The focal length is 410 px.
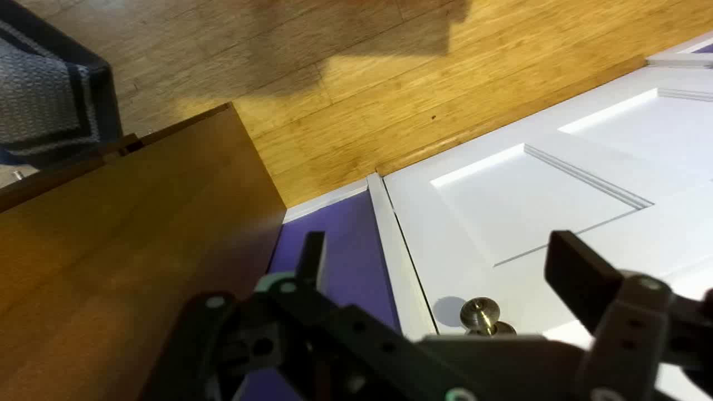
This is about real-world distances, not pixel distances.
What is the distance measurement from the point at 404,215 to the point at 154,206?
0.616 m

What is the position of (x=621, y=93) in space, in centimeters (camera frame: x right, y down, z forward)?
(80.6, -33.8, 125.9)

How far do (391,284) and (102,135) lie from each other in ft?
3.803

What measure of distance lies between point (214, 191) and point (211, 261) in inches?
8.26

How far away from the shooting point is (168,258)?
0.680m

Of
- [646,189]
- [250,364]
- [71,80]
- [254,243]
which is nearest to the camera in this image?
[250,364]

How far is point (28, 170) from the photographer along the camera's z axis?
51.58 inches

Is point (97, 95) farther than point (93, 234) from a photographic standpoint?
Yes

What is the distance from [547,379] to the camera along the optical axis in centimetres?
8.4

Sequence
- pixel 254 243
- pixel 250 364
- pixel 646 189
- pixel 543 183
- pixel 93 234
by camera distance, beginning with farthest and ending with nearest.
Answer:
pixel 254 243, pixel 543 183, pixel 646 189, pixel 93 234, pixel 250 364

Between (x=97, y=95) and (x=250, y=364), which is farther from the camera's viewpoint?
(x=97, y=95)

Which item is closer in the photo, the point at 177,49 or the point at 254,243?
the point at 254,243

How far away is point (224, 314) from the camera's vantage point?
4.06 inches

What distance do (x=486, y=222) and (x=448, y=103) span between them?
62.3 cm

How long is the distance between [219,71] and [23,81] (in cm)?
55.7

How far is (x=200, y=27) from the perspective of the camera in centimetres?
129.4

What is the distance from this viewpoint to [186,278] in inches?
27.63

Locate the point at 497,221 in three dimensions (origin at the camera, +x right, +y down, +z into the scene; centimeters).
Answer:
(29.6, 4.0, 88.0)

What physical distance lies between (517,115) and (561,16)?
327 mm

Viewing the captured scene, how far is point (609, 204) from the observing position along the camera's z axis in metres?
0.774

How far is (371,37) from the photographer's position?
1313 mm

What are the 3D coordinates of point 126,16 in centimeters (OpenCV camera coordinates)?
(-73.1, -58.5, 128.0)

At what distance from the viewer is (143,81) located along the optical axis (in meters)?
1.345
